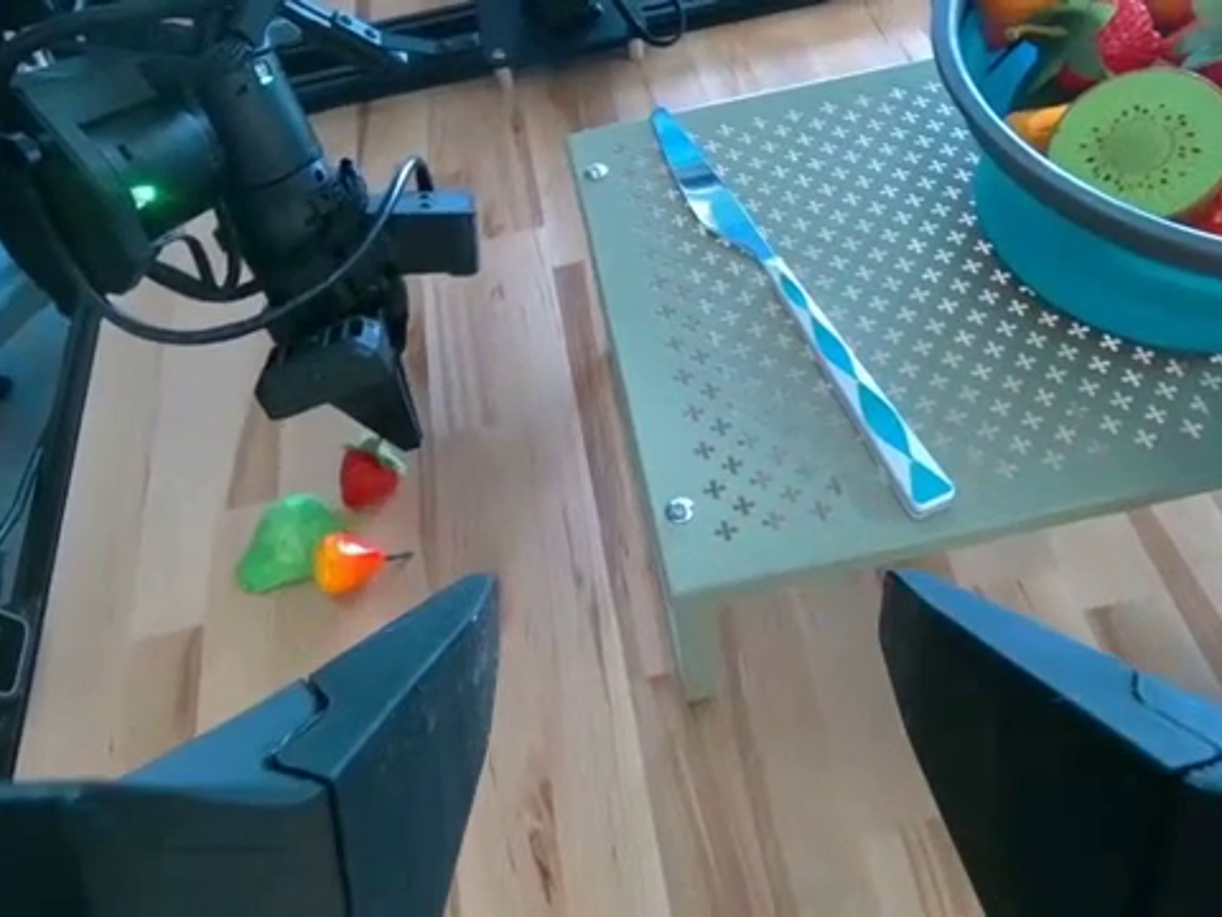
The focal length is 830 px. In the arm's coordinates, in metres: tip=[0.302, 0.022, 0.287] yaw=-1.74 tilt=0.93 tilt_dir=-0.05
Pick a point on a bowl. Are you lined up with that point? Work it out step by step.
Bowl: pixel (1167, 284)
Going straight down, the gripper lands at: (760, 863)
Gap right in the image ~ 0.134 m
Gap up in the image ~ 0.130 m
Image right, in the arm's axes = (cos(yaw), sin(yaw)) = (cos(-1.74), sin(-1.74)) = (-0.168, -0.986)
Image up, in the arm's axes = (-sin(yaw), cos(yaw)) = (0.986, -0.168)
Move = gap right * image right + gap up * image up = 0.134 * (-0.168, -0.986) + 0.130 * (0.986, -0.168) = (0.106, -0.154) m
Goal = tip + move = (0.302, 0.022) + (0.106, -0.154) = (0.408, -0.132) m
Length of the move = sqrt(0.106**2 + (-0.154)**2) = 0.187 m
Lined up (within 0.02 m)? 0.187 >= 0.02, so no
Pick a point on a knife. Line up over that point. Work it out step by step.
Knife: pixel (925, 487)
Going straight down, the gripper lands at: (760, 863)
Gap right in the image ~ 0.063 m
Gap up in the image ~ 0.092 m
Image right, in the arm's axes = (cos(yaw), sin(yaw)) = (cos(-1.74), sin(-1.74)) = (-0.168, -0.986)
Image up, in the arm's axes = (-sin(yaw), cos(yaw)) = (0.986, -0.168)
Move = gap right * image right + gap up * image up = 0.063 * (-0.168, -0.986) + 0.092 * (0.986, -0.168) = (0.080, -0.078) m
Goal = tip + move = (0.302, 0.022) + (0.080, -0.078) = (0.382, -0.056) m
Length of the move = sqrt(0.080**2 + (-0.078)**2) = 0.112 m
Already lined up (within 0.02 m)? 0.112 >= 0.02, so no
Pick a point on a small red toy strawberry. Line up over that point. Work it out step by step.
Small red toy strawberry: pixel (370, 472)
Going straight down, the gripper lands at: (760, 863)
Gap right in the image ~ -0.197 m
Gap up in the image ~ 0.196 m
Image right, in the arm's axes = (cos(yaw), sin(yaw)) = (cos(-1.74), sin(-1.74)) = (-0.168, -0.986)
Image up, in the arm's axes = (-sin(yaw), cos(yaw)) = (0.986, -0.168)
Move = gap right * image right + gap up * image up = -0.197 * (-0.168, -0.986) + 0.196 * (0.986, -0.168) = (0.226, 0.161) m
Goal = tip + move = (0.302, 0.022) + (0.226, 0.161) = (0.528, 0.183) m
Length of the move = sqrt(0.226**2 + 0.161**2) = 0.277 m
Already lined up (within 0.02 m)? 0.277 >= 0.02, so no
